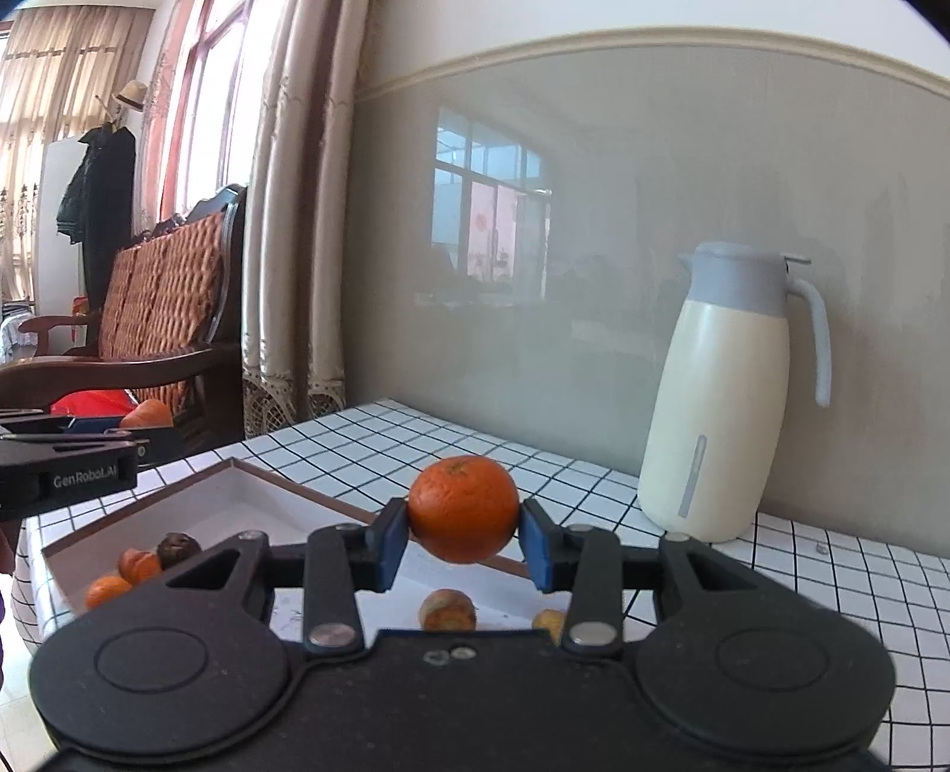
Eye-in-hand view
Is the round orange at (463, 502)'s width under 0.02 m? Reply YES or NO.
NO

Along the viewing direction, how far away is the small orange fruit at (153, 414)?
The depth is 0.211 m.

Who is nearer to the camera, the round orange at (463, 502) or the cream thermos jug at (724, 384)?
The round orange is in front.

